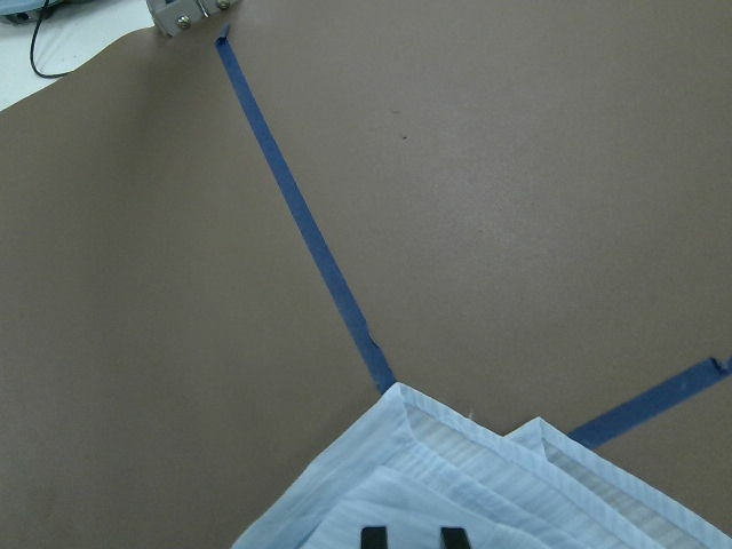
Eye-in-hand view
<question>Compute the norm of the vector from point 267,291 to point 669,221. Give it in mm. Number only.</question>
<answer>203</answer>
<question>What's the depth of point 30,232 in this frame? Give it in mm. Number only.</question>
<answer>347</answer>
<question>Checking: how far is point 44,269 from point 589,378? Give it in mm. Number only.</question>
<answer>318</answer>
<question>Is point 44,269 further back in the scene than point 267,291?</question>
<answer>Yep.</answer>
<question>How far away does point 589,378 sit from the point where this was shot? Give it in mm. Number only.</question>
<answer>226</answer>
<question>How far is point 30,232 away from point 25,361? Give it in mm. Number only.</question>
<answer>94</answer>
